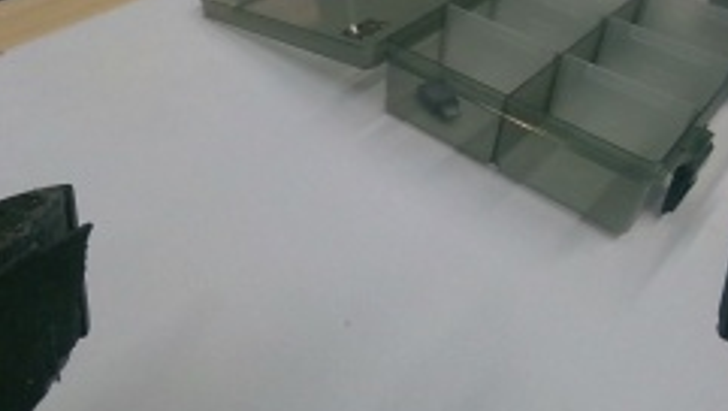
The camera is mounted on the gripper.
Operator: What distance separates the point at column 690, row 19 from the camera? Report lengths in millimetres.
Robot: 345 millimetres
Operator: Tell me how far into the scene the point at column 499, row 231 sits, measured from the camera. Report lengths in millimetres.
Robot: 276 millimetres
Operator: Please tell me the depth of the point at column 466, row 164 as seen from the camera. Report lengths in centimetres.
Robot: 30.4 centimetres
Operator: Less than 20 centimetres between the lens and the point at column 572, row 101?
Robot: no
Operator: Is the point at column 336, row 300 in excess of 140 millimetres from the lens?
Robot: yes
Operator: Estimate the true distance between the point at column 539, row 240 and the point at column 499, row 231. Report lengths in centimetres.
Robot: 1.6 centimetres
